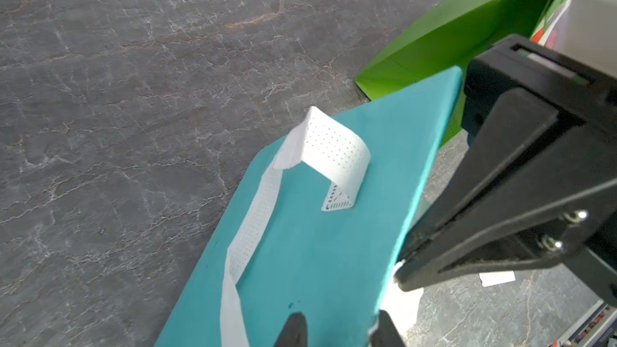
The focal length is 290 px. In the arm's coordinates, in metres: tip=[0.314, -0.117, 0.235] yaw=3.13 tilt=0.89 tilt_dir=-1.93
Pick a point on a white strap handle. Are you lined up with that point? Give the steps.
White strap handle: at (336, 152)
Going straight down, the gripper lands at: (332, 327)
Error right in the picture ≈ 0.003 m
Error up in the picture ≈ 0.061 m
Picture right, in the arm's axes = (cos(yaw), sin(yaw)) = (cos(3.13), sin(3.13)) = (-1.000, 0.012)
Picture up, in the arm's axes = (-sin(yaw), cos(yaw)) = (-0.012, -1.000)
Move = error right × picture right + error up × picture up = 0.003 × (-1.000, 0.012) + 0.061 × (-0.012, -1.000) = (-0.004, -0.061) m
Target = tip + move = (0.314, -0.117) + (-0.004, -0.061) = (0.310, -0.178) m
Length of the move = √((-0.004)² + (-0.061)²) = 0.061 m
Lined up (within 0.02 m)? 0.061 ≥ 0.02, so no
